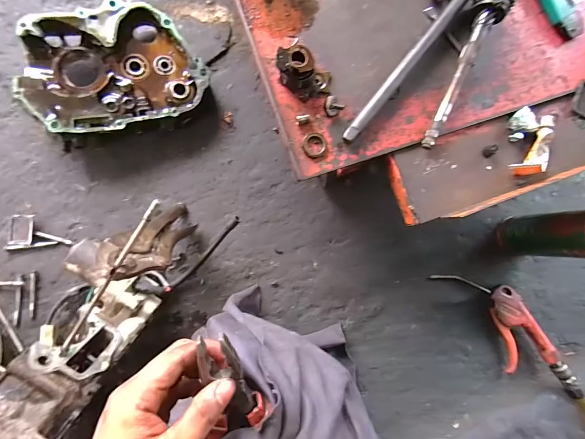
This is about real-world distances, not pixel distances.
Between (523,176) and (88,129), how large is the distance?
557mm

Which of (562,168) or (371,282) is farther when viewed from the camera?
(371,282)

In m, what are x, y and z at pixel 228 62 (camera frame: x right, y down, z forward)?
(-0.106, -0.257, 0.520)

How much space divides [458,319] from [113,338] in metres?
0.500

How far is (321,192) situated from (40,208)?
420 mm

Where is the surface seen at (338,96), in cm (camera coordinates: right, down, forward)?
(5.2, -14.0, 36.5)

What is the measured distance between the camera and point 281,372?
0.290m

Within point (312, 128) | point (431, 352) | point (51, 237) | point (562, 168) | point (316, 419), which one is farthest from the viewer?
point (431, 352)

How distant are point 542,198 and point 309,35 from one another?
493mm

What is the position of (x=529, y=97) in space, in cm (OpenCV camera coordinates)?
(28.5, -14.7, 39.7)

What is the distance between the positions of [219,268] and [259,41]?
31.5 centimetres

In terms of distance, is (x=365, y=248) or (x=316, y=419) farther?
(x=365, y=248)

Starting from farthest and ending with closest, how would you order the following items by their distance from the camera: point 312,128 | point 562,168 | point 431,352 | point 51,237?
point 431,352 → point 51,237 → point 562,168 → point 312,128

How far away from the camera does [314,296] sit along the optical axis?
514 millimetres

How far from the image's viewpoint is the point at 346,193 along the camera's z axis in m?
0.526

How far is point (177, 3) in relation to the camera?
50.8 centimetres

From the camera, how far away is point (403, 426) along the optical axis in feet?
1.658

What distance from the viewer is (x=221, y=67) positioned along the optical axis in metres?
0.518

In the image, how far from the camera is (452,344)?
54.2cm

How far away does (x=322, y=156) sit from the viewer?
356 mm

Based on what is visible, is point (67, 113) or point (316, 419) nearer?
point (316, 419)

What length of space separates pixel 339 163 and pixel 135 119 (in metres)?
0.296

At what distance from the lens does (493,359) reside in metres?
0.543
